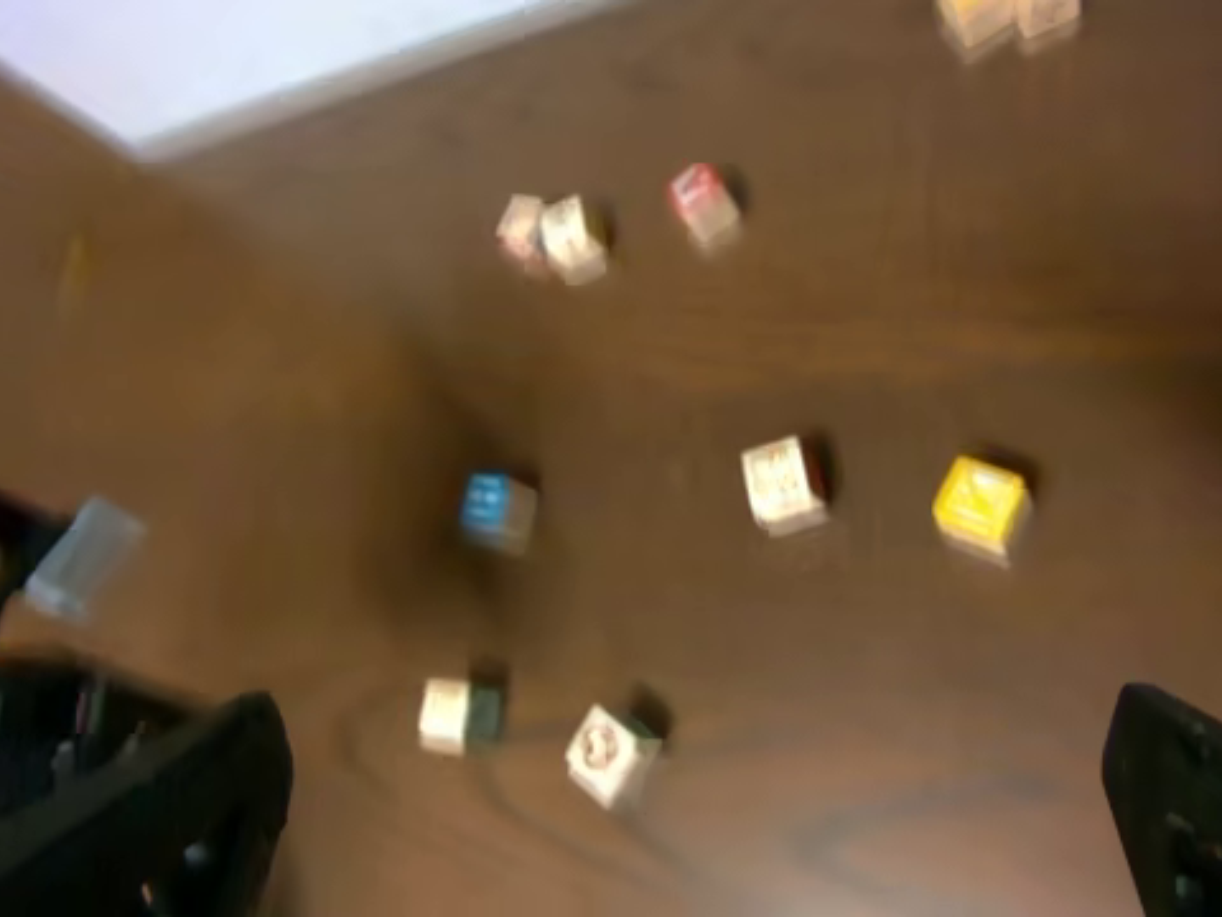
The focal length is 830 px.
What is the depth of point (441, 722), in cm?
44.1
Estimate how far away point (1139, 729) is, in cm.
8.6
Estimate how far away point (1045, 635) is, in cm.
34.8
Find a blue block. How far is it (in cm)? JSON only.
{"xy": [497, 505], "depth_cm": 46.5}
